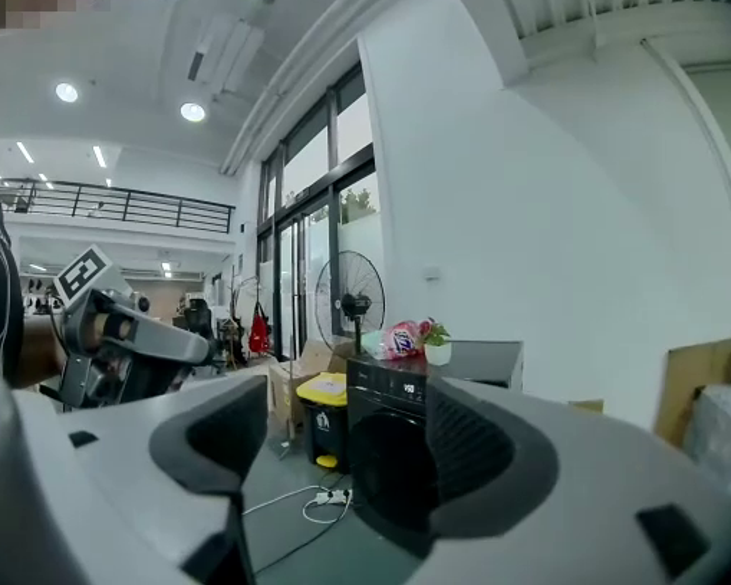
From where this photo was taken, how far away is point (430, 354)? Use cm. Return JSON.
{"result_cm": 72.4}
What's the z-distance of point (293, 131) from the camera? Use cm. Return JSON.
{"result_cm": 341.2}
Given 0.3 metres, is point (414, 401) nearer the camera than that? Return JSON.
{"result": false}
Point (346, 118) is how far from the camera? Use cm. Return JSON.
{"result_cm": 248.2}
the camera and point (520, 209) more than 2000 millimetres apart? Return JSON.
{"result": false}
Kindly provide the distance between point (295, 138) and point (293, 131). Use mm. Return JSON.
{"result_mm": 190}
